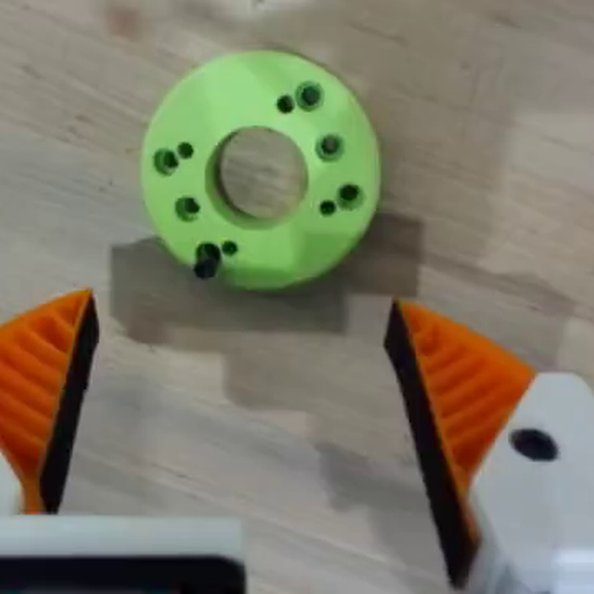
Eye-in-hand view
Question: Give me the depth of the lime green disc.
Answer: 0.215 m

Question: In the real world, how wide is the lime green disc?
Answer: 0.087 m

